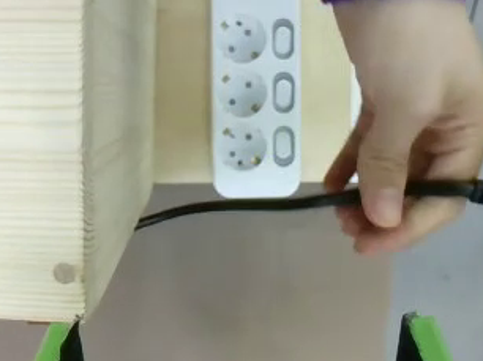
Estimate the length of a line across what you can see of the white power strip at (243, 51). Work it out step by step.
Actual span ≈ 6.7 cm
Endpoints: (212, 51), (299, 51)
Span in pixels = 299 − 212 = 87 px
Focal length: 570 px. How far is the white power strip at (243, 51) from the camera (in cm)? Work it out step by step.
Distance from the camera = focal length × actual span / span in pixels = 570 × 6.7 / 87 = 43.9 cm
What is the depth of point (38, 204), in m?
0.191
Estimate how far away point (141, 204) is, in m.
0.385
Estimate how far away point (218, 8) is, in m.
0.426
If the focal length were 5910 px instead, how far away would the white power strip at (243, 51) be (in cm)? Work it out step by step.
Distance from the camera = focal length × actual span / span in pixels = 5910 × 6.7 / 87 = 455.1 cm
